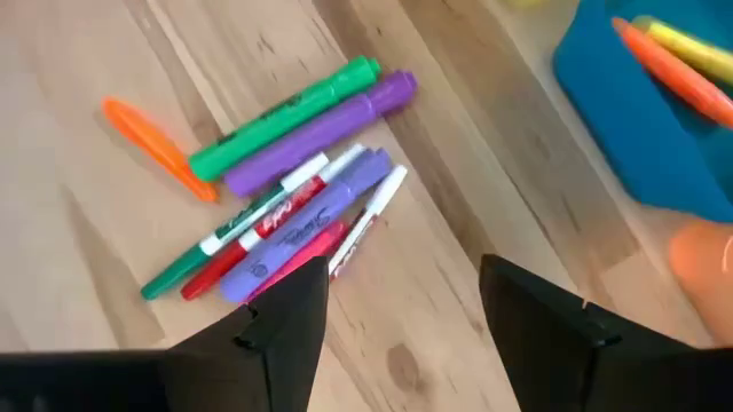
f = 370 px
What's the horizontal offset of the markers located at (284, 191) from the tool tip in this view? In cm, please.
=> 6.4 to the left
